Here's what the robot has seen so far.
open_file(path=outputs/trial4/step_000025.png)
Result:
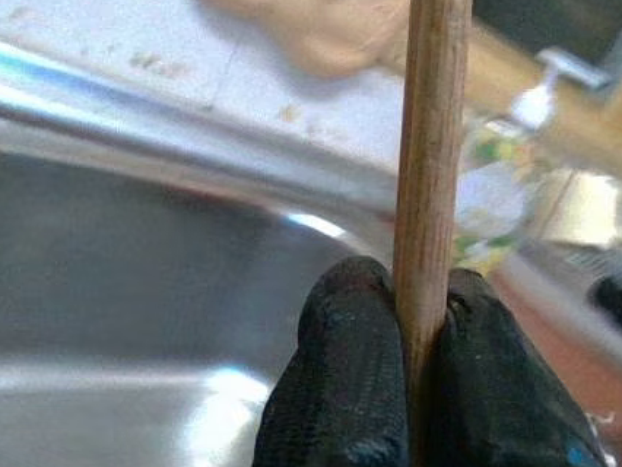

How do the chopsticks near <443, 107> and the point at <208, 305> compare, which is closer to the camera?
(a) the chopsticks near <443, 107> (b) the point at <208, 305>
a
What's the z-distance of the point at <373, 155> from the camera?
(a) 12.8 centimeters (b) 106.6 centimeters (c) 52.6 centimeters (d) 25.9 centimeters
c
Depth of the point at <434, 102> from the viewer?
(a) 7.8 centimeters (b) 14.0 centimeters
a
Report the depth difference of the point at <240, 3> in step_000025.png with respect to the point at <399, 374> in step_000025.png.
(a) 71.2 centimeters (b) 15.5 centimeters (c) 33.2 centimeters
c
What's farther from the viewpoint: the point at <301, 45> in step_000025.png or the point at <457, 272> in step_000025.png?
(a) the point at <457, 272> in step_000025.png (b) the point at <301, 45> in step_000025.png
b
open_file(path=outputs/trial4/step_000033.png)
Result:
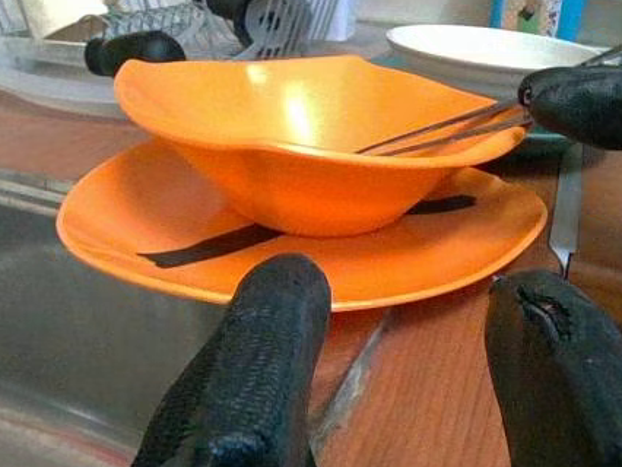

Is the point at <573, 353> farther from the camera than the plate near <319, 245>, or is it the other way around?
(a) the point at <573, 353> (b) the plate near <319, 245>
b
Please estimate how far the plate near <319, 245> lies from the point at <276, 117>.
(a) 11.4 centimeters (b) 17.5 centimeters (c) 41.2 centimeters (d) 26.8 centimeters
a
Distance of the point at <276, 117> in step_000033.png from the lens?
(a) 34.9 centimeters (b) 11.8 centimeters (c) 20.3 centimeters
a
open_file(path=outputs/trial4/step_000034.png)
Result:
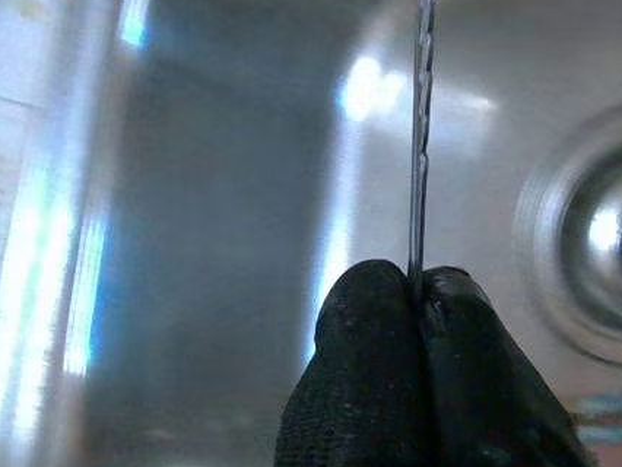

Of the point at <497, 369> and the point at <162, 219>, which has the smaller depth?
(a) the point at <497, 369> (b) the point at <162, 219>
a
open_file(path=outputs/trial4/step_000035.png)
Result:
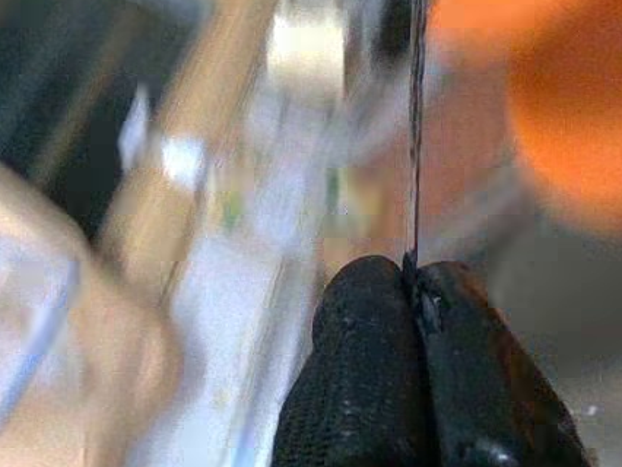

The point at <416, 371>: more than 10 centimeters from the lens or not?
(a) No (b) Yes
a
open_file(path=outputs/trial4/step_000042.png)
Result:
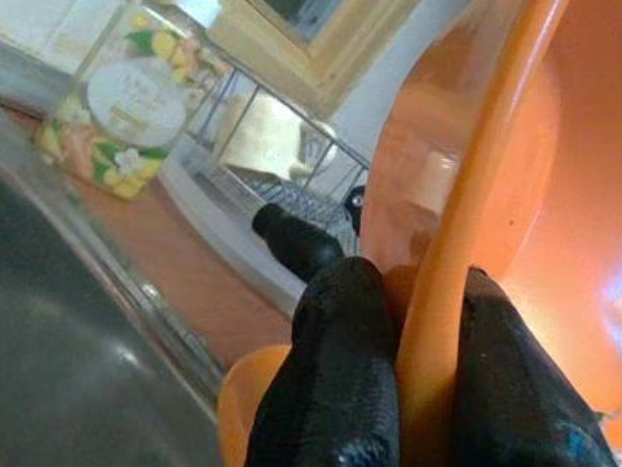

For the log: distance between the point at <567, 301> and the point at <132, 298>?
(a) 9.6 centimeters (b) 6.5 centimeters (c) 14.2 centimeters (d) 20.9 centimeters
d
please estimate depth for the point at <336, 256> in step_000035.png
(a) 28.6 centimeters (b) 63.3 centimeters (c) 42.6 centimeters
c
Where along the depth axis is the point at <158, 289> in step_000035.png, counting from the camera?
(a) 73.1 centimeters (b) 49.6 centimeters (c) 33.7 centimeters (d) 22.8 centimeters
b
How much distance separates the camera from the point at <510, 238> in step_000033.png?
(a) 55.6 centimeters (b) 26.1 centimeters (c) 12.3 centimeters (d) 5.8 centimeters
b
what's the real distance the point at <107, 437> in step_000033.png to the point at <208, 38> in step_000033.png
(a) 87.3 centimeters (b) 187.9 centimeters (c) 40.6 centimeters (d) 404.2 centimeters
c
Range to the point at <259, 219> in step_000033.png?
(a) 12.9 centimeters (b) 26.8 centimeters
b
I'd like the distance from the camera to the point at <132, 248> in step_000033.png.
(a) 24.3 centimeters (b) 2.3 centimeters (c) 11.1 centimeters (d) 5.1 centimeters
a
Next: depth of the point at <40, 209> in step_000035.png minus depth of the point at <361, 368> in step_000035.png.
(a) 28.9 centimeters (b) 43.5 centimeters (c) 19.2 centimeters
b
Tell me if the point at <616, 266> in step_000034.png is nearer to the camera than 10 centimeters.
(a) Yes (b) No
b
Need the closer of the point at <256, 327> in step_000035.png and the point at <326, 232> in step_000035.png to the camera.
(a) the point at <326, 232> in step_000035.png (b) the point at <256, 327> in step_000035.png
a
